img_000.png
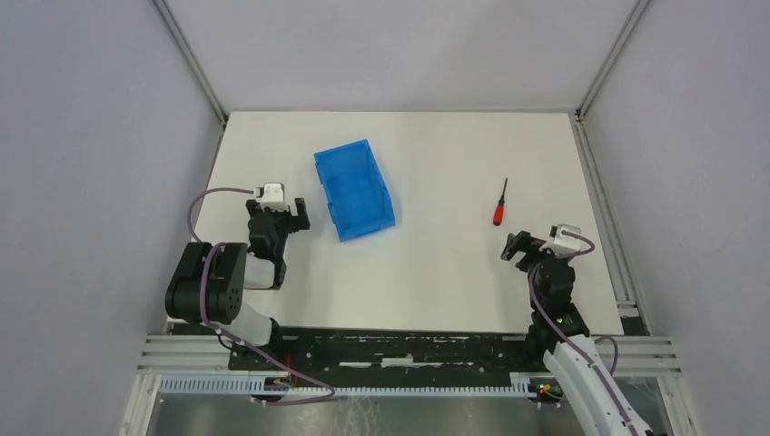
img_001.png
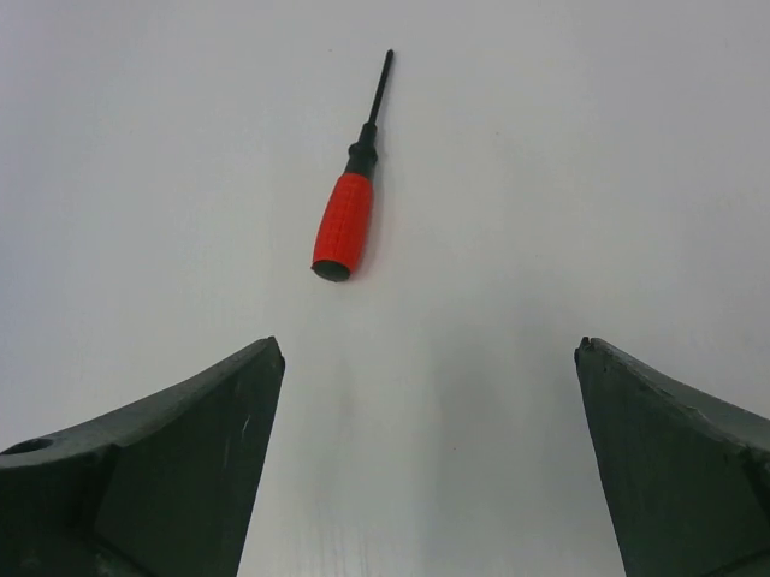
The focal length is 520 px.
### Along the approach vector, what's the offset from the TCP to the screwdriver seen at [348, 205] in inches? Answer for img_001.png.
4.5 inches

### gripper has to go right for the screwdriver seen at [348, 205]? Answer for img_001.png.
No

